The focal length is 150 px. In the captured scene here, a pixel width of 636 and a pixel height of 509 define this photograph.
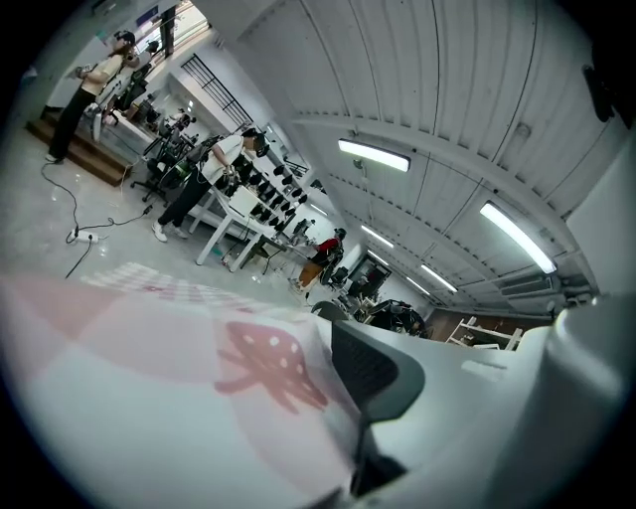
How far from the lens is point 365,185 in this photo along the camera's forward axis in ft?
10.759

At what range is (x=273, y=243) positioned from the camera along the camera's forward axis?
7.468 ft

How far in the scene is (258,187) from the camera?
8.183 feet

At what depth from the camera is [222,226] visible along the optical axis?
1.424m

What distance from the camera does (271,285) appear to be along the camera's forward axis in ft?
8.117

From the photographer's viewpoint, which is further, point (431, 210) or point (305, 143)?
point (305, 143)

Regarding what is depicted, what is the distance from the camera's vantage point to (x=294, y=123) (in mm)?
2519

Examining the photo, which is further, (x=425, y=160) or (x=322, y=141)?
(x=322, y=141)

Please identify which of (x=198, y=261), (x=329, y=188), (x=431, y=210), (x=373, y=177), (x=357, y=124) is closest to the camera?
(x=198, y=261)

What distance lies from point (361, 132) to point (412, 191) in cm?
133.2

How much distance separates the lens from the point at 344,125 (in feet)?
5.935

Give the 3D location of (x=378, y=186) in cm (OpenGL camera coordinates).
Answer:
(124.5, 138.3, -296.1)

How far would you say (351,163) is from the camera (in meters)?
2.896

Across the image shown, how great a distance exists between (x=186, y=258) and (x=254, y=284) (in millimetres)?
997

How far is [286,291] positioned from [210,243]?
166.8 centimetres

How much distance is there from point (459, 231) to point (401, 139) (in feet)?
6.391

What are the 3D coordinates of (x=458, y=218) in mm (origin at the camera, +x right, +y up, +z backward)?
(2283, 538, -1928)
